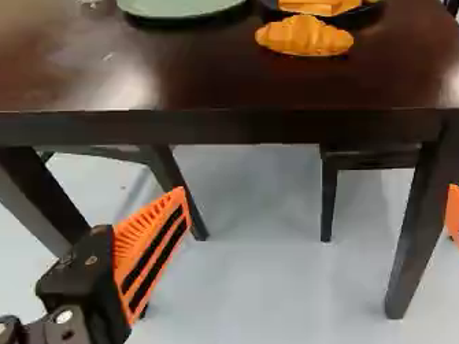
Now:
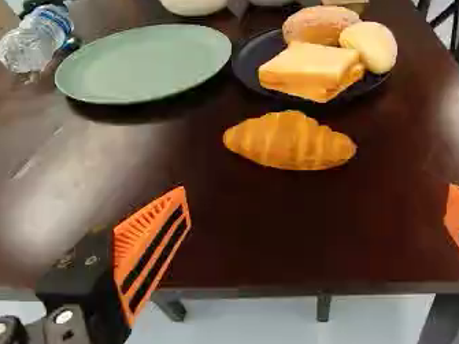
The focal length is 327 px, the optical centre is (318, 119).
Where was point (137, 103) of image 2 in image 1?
[185, 18]
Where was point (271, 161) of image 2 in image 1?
[291, 47]
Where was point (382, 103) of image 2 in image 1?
[376, 26]
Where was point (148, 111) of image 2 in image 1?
[191, 27]
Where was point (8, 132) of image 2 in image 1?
[88, 36]
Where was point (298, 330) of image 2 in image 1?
[303, 250]
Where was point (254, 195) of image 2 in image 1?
[279, 69]
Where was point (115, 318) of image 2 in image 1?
on the gripper
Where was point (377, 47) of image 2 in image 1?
out of view
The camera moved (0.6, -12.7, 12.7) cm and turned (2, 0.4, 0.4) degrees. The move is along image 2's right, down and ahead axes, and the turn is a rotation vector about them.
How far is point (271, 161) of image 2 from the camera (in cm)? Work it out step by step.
Match in image 1: (291, 47)
Lens distortion: small
With the camera's turn undone = (291, 47) rotated by (-2, -0.4, -0.4) degrees = (288, 59)
Parallax in y = 59 - 161 = -102 px
Pixels from centre = 59 - 119 = -60 px
Depth = (focal length * move down - pixels from centre * move ahead) / parallax = (327 * (-12.7) - (-60) * 12.7) / (-102) = (-4152.9 - (-762)) / (-102) = -3390.9 / (-102) = 33.2 cm
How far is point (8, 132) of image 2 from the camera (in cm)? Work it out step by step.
Match in image 1: (88, 36)
Lens distortion: small
With the camera's turn undone = (88, 36) rotated by (-2, -0.4, -0.4) degrees = (86, 49)
Parallax in y = 49 - 132 = -83 px
Pixels from centre = 49 - 119 = -70 px
Depth = (focal length * move down - pixels from centre * move ahead) / parallax = (327 * (-12.7) - (-70) * 12.7) / (-83) = (-4152.9 - (-889)) / (-83) = -3263.9 / (-83) = 39.3 cm
